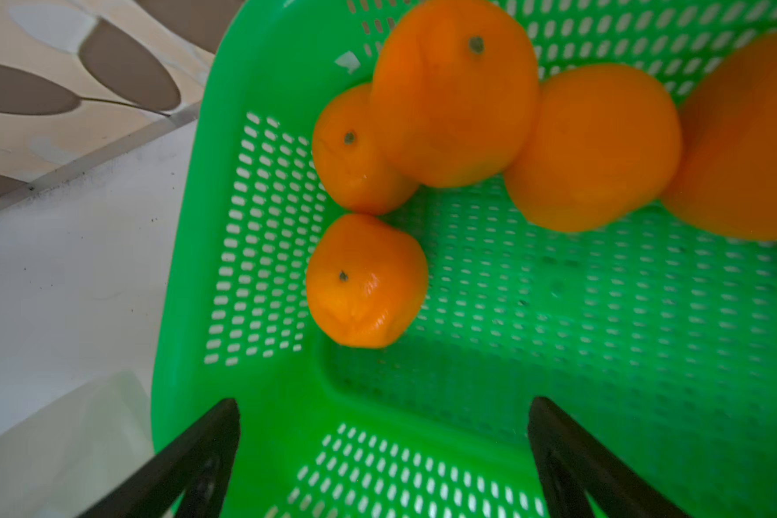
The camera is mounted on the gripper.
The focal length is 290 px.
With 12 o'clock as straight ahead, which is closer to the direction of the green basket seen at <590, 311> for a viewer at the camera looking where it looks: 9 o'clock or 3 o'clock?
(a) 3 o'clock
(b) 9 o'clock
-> a
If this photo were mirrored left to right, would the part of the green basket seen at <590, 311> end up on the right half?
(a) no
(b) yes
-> a
